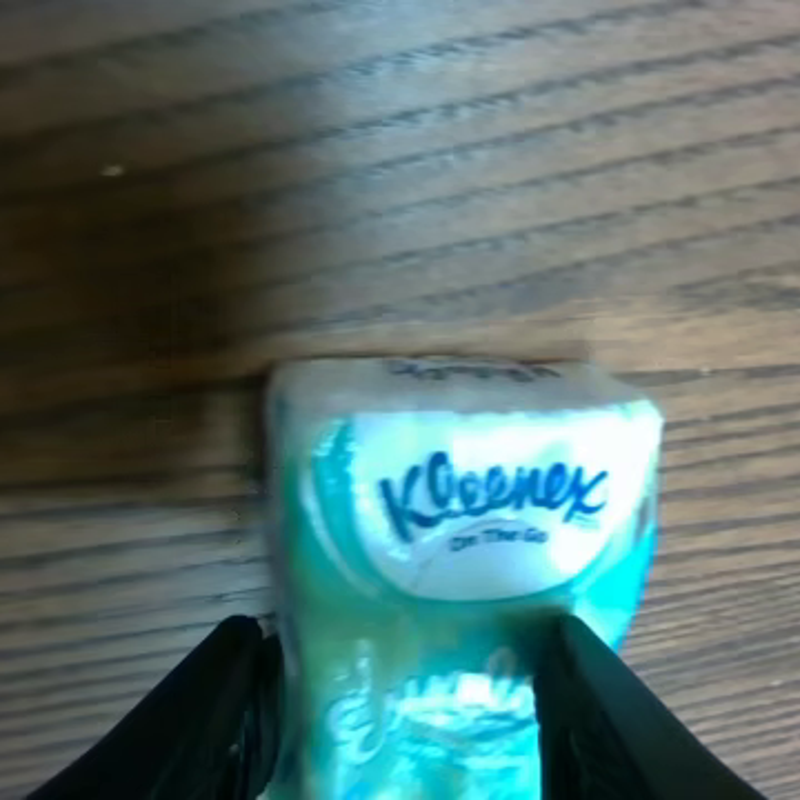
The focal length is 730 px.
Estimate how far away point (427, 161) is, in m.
0.102
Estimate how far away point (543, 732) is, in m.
0.086
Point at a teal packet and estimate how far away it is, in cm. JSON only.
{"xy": [463, 467], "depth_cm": 8.6}
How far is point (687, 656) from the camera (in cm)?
14.3
